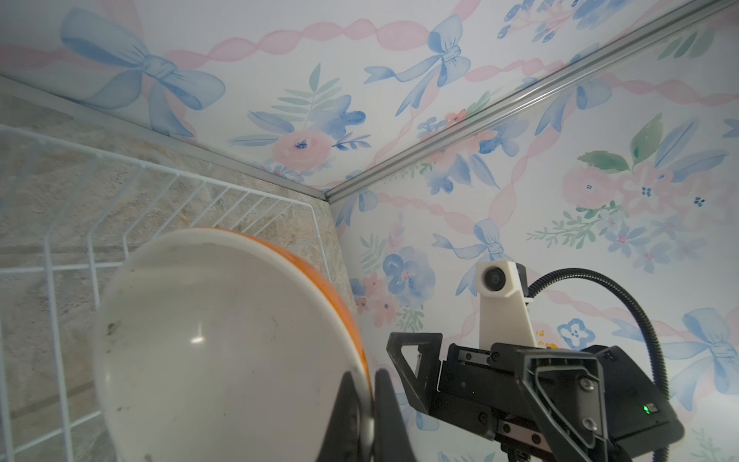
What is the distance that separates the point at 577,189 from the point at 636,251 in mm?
155

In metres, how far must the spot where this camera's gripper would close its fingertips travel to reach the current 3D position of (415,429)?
0.744

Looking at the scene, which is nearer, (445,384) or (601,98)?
(445,384)

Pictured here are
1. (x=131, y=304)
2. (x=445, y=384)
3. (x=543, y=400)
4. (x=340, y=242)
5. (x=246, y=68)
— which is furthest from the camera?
(x=340, y=242)

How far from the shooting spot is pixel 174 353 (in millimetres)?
122

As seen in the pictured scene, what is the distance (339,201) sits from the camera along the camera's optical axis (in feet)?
2.610

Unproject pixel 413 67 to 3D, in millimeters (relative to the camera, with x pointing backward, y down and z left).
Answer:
(-426, -262, -82)

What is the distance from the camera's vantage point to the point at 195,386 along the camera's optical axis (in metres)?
0.124

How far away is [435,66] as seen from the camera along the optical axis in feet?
1.437

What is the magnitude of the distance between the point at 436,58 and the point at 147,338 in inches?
19.41

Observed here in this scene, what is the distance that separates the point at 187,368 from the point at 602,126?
2.572ft

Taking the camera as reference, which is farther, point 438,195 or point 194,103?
point 438,195

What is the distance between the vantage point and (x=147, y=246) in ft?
0.311

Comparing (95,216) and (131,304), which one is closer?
(131,304)

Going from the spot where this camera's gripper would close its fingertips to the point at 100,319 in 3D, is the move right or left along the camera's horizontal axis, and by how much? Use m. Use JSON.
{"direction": "left", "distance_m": 0.103}

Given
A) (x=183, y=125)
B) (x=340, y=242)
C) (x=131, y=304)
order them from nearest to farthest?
(x=131, y=304)
(x=183, y=125)
(x=340, y=242)

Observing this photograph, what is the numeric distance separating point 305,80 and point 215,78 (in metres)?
0.118

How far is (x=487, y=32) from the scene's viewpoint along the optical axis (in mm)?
409

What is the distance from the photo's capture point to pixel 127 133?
0.312 meters

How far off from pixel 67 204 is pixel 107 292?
22.7 cm

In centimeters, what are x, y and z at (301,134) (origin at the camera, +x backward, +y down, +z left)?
(-48.9, -18.1, 11.8)

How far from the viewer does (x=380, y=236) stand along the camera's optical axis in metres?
0.743

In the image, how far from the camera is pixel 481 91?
553mm

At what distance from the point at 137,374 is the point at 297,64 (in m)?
0.360

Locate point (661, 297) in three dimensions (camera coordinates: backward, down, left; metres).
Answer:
(-0.499, 0.107, -0.577)

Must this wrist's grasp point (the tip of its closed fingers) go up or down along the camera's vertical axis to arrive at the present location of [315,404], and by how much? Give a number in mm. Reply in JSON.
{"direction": "down", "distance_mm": 23}

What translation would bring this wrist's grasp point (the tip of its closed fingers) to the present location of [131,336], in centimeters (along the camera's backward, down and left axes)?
(-1.6, -1.1, 9.9)
